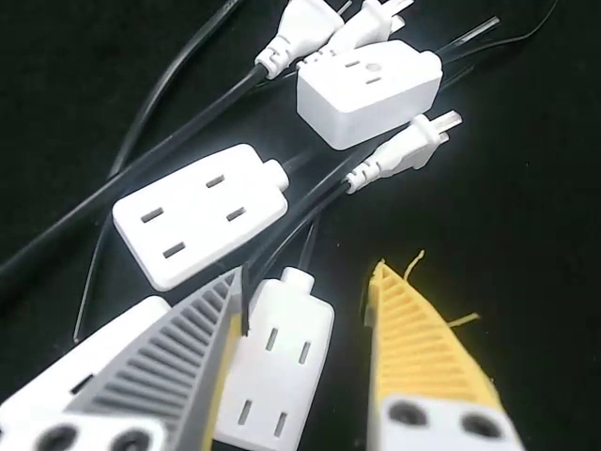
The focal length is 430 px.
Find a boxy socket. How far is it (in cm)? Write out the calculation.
Location: (370, 84)
Endpoints: (299, 114), (441, 71)
Apparent size = √((441 − 299)² + (114 − 71)²) = 148 px
True size ≈ 5.3 cm
Depth = focal length × true size ÷ apparent size = 430 × 5.3 ÷ 148 = 15.4 cm
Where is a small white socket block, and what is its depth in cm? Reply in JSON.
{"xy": [277, 366], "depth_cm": 13.0}
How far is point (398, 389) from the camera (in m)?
0.085
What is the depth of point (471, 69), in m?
0.204
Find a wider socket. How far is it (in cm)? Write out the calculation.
Location: (202, 210)
Endpoints: (131, 253), (279, 164)
Apparent size = √((279 − 131)² + (253 − 164)²) = 173 px
True size ≈ 5.7 cm
Depth = focal length × true size ÷ apparent size = 430 × 5.7 ÷ 173 = 14.2 cm
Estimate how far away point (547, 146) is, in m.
0.210
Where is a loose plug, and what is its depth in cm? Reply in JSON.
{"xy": [405, 150], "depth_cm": 16.0}
